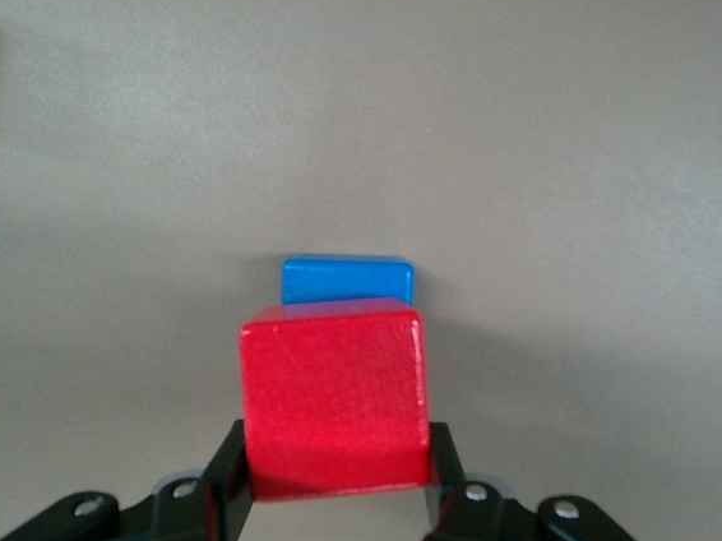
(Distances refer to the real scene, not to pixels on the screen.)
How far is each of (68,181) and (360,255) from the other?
13.9cm

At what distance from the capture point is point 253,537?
0.24m

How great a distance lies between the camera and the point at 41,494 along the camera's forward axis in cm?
24.3

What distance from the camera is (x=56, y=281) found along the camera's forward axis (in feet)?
0.77

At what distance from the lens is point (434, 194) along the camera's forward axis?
8.99 inches

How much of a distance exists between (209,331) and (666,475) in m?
0.23

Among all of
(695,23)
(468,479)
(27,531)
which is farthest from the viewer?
(695,23)

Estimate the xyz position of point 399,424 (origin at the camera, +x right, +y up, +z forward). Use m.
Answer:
(0.011, -0.041, 0.132)

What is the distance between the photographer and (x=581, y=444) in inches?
9.36

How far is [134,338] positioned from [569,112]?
0.752ft

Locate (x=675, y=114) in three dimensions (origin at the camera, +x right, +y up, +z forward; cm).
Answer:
(14.7, 7.3, 22.3)

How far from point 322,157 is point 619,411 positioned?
189 mm

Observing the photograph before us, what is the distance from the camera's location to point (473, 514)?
10.6 cm

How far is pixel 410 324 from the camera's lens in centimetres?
13.2

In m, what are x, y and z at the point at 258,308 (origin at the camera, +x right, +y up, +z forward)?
(-0.048, -0.018, 0.234)

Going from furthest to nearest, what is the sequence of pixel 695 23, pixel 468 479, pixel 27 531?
pixel 695 23, pixel 468 479, pixel 27 531

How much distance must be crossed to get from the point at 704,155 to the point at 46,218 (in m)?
0.31

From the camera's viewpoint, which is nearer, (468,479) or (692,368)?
(468,479)

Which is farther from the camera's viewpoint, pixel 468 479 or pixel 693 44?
pixel 693 44

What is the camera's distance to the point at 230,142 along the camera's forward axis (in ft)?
0.75

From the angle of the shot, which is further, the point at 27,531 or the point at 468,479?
the point at 468,479

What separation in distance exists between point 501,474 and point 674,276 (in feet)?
0.42

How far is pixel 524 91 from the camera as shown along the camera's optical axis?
223 millimetres
